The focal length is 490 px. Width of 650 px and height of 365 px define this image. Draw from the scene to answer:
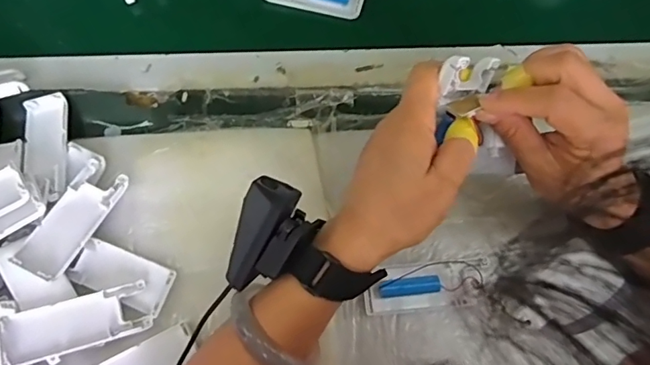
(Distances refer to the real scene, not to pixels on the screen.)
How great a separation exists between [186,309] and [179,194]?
98mm

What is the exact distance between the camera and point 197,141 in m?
0.440

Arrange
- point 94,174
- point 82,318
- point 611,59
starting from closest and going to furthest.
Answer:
point 82,318, point 94,174, point 611,59

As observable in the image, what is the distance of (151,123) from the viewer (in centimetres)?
46.2

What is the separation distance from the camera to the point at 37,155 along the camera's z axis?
43.6cm

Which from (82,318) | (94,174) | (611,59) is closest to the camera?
(82,318)

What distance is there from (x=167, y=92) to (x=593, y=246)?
39.5 cm

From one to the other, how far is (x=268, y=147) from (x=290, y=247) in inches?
6.60

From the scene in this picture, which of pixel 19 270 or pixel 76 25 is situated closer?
pixel 19 270

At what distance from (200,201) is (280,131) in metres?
0.095

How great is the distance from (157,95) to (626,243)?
421mm

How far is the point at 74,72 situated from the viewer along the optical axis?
1.562 feet

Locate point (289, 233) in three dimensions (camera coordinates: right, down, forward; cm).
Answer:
(-2.2, 3.1, 29.6)

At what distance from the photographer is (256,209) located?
0.297 m

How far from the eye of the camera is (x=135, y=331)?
38.7 centimetres

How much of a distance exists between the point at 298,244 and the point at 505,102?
0.500 ft

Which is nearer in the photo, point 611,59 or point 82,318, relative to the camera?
point 82,318

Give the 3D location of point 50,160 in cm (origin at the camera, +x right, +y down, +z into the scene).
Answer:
(-24.0, -1.9, 43.0)

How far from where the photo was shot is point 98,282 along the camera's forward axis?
40.3 cm

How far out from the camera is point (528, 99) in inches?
11.24

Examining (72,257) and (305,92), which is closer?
(72,257)

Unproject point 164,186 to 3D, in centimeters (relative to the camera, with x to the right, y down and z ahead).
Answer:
(-14.0, 0.4, 42.9)

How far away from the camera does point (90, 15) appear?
51.4cm
